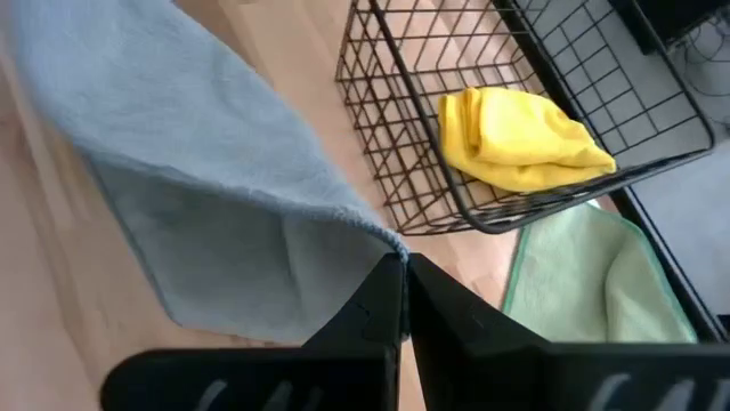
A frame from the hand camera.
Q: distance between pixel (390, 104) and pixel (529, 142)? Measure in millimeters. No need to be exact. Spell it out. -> One hundred thirty-nine millimetres.
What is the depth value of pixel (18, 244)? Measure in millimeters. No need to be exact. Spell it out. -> Two hundred twenty-six millimetres.
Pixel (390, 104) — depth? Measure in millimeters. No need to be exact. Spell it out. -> Three hundred sixty-seven millimetres.
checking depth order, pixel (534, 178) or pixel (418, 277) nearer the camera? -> Pixel (418, 277).
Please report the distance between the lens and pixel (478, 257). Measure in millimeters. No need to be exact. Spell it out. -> Three hundred forty-four millimetres.
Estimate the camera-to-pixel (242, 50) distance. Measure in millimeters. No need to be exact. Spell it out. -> Three hundred twenty-nine millimetres.
